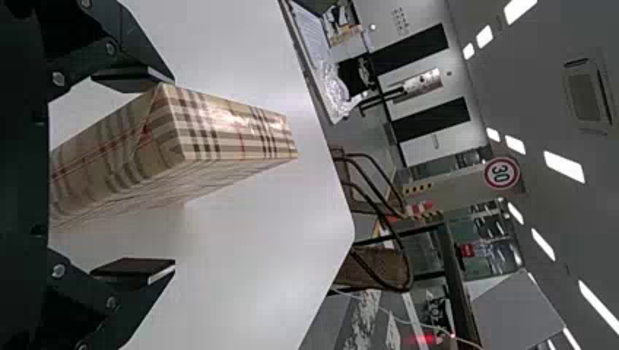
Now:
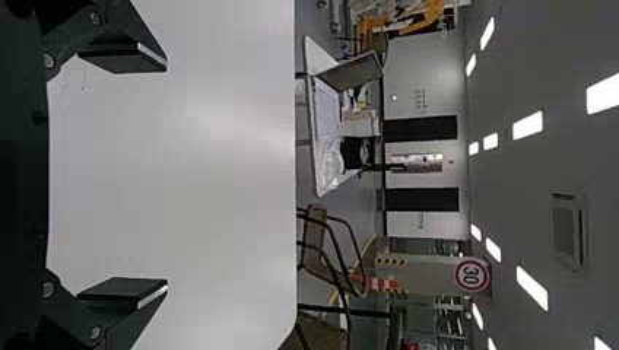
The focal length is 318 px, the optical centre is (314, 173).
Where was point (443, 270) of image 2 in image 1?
[471, 179]
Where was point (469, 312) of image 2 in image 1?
[506, 212]
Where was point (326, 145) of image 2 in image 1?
[324, 70]
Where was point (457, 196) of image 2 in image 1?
[465, 105]
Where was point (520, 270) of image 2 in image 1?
[548, 154]
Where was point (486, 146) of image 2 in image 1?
[481, 43]
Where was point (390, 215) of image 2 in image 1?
[404, 145]
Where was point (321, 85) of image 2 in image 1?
[299, 9]
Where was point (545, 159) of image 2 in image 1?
[547, 32]
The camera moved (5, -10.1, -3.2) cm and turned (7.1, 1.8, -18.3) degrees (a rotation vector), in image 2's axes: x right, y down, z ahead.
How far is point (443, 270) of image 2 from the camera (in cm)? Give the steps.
Match in image 1: (471, 179)
Lens distortion: small
Corrected for the turn = (471, 179) rotated by (-7.1, -1.8, 18.3) degrees = (446, 266)
Parallax in y = 266 - 270 = -4 px, too small to triangulate
Depth by eye ≈ 763.7 cm
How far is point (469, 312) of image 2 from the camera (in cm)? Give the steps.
Match in image 1: (506, 212)
Lens distortion: small
Corrected for the turn = (506, 212) rotated by (-7.1, -1.8, 18.3) degrees = (471, 310)
Parallax in x = 471 - 469 = 2 px, too small to triangulate
Depth by eye ≈ 987.2 cm
